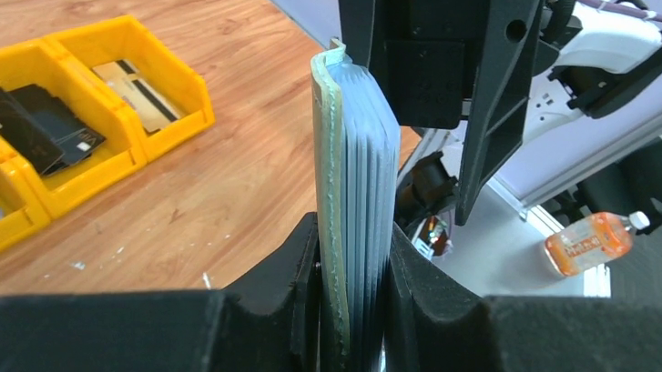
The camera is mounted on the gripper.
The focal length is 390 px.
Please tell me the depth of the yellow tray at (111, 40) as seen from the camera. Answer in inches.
21.1 in.
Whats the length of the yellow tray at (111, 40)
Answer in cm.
Roughly 18.7 cm.
